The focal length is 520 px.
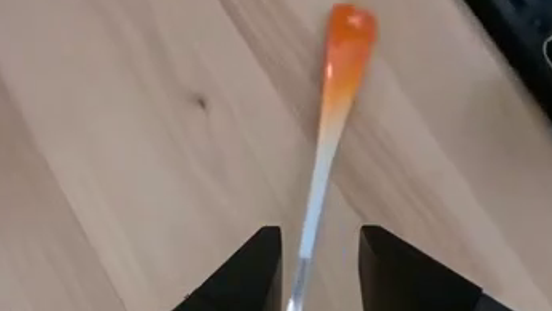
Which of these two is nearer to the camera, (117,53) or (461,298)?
(461,298)

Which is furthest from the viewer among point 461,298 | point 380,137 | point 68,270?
point 380,137

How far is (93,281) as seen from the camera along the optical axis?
0.195 m

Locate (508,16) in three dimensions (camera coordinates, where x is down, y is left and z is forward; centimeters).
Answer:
(-6.1, -10.1, 22.7)

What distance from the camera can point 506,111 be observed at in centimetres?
22.3

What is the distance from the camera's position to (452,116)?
0.220 meters

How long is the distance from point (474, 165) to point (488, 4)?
0.241 feet

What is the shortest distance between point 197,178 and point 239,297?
0.138 m

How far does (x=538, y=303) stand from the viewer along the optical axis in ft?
0.679

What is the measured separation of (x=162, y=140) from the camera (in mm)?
208

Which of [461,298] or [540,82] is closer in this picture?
[461,298]

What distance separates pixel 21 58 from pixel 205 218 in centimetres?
10.1

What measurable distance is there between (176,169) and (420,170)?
0.325 ft

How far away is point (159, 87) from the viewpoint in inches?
8.38

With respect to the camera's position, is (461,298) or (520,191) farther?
(520,191)

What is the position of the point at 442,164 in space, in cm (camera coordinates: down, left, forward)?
(0.4, -6.9, 21.5)

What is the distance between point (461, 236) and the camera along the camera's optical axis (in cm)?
21.0

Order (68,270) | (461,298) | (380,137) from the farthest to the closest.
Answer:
(380,137), (68,270), (461,298)

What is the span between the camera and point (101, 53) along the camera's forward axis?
214 millimetres

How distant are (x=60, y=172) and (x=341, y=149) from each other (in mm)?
113

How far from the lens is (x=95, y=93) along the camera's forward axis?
210 mm

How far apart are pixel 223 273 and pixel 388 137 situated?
150 millimetres

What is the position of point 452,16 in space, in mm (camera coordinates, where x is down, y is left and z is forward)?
(-61, -78, 230)
